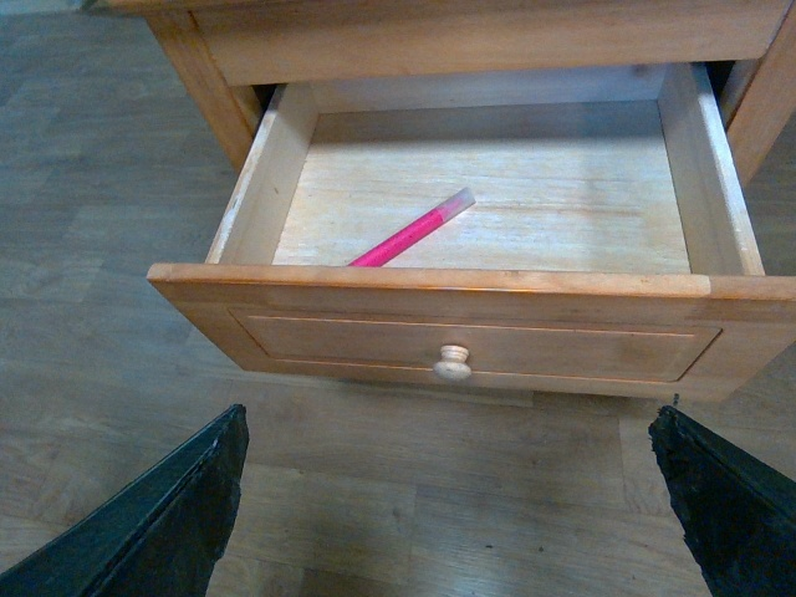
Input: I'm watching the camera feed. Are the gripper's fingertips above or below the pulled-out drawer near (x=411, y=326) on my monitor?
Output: below
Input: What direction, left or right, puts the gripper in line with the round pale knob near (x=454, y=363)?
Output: right
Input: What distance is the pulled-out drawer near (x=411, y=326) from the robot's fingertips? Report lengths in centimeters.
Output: 20.2 centimeters
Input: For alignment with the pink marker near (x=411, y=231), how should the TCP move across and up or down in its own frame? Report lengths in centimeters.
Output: right by 0.1 centimeters, down by 8.1 centimeters
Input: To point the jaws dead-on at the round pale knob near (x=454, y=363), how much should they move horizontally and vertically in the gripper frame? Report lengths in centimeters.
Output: right by 2.6 centimeters, down by 11.6 centimeters
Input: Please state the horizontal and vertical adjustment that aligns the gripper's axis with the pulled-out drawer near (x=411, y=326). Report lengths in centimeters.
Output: left by 0.1 centimeters, down by 9.3 centimeters
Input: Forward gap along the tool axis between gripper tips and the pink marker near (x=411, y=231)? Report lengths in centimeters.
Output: 30.2 centimeters
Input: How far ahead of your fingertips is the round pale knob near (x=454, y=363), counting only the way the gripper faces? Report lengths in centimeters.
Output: 17.2 centimeters
